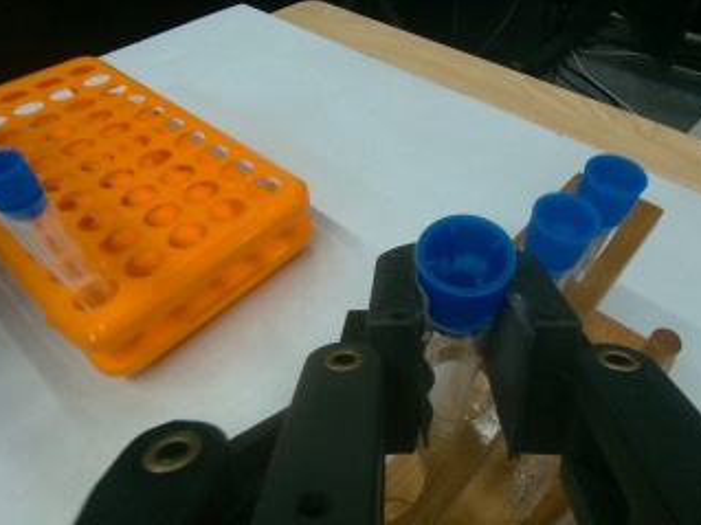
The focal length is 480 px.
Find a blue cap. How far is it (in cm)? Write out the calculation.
Location: (614, 179)
Edges: (586, 168), (631, 206)
Apparent span = √((631 - 586)² + (206 - 168)²) = 59 px
True span ≈ 1.5 cm
Distance from the camera = focal length × true span / apparent span = 480 × 1.5 / 59 = 12.2 cm
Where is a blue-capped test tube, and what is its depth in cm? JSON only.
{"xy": [1, 176], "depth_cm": 14.5}
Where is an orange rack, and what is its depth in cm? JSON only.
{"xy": [185, 211], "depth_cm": 23.3}
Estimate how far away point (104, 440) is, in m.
0.207
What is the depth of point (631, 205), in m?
0.126
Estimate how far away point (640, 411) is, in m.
0.059
